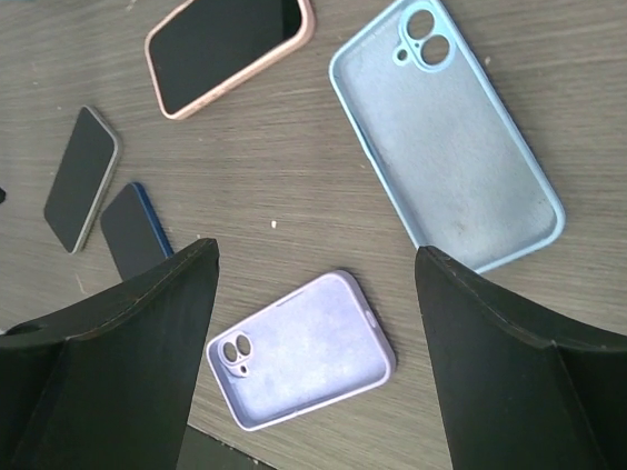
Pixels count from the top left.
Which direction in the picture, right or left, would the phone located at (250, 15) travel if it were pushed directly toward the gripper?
right
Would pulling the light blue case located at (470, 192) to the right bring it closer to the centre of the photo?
no
